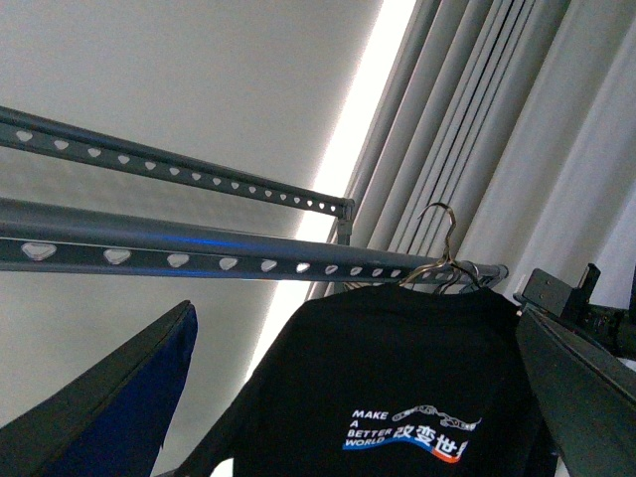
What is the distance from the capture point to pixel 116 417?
70 millimetres

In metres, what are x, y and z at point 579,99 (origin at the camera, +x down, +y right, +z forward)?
(-0.350, 0.636, 0.953)

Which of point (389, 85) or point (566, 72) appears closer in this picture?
point (566, 72)

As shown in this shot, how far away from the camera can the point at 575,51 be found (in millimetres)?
956

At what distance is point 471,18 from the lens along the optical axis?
1145 mm

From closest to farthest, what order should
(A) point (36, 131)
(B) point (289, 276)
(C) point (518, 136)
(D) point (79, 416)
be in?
(D) point (79, 416) < (B) point (289, 276) < (A) point (36, 131) < (C) point (518, 136)

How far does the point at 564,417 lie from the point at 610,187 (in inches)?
40.06

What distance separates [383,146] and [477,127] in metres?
0.38

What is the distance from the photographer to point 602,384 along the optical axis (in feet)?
0.24

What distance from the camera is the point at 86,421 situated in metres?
0.06

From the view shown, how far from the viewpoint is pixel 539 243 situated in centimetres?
95.6

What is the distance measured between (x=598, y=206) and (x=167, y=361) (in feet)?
3.49

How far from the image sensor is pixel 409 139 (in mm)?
1351

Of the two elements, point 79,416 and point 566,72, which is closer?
point 79,416

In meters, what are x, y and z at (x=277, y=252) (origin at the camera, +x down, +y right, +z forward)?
(0.009, -0.042, 0.420)

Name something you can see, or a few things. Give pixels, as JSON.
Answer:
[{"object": "wire coat hanger", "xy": [446, 254]}]

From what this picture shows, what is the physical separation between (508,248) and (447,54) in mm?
614

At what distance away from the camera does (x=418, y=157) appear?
126.1cm
